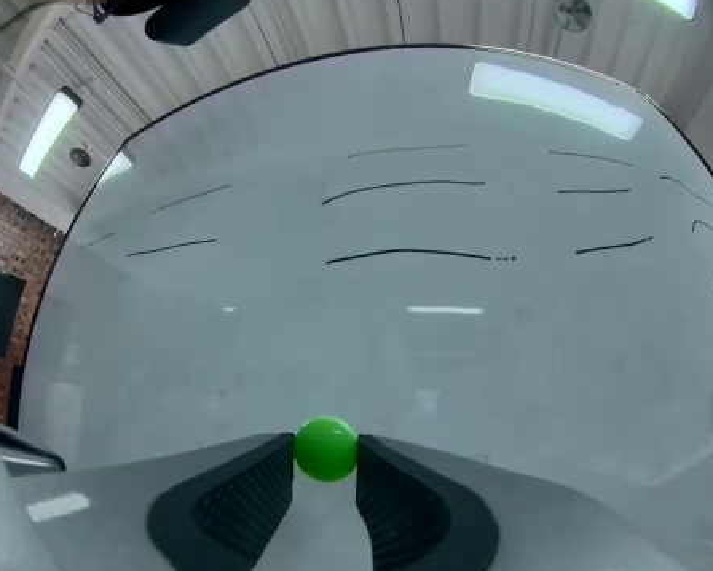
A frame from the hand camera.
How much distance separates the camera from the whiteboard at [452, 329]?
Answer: approx. 11.4 cm
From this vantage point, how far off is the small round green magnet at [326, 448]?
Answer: approx. 8.9 cm
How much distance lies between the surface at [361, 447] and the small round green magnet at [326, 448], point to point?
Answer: approx. 1.5 cm
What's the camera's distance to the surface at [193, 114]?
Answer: approx. 32.5 cm
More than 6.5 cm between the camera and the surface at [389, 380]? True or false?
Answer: true
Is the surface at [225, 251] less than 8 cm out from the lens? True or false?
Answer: false
